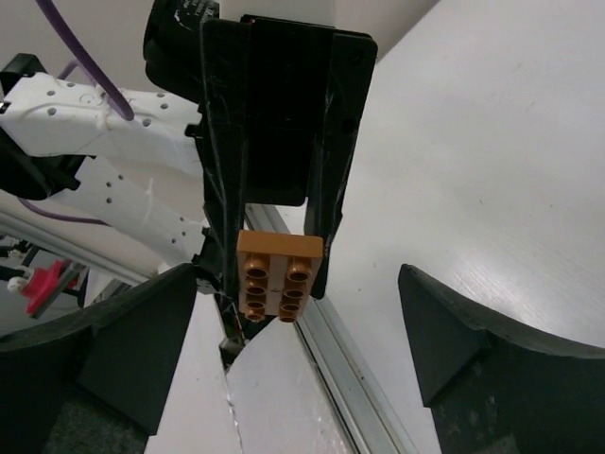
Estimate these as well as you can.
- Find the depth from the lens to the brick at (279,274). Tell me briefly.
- Roughly 14.7 centimeters from the viewpoint.
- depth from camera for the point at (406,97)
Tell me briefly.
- Around 66.1 centimeters.
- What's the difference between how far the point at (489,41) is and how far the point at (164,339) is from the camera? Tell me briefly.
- Depth difference is 48.4 centimeters.
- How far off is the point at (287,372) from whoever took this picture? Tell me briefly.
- Looks like 51.7 centimeters.
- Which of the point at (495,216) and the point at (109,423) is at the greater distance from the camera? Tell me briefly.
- The point at (495,216) is further.
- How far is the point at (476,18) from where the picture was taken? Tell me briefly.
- I'd estimate 65.2 centimeters.
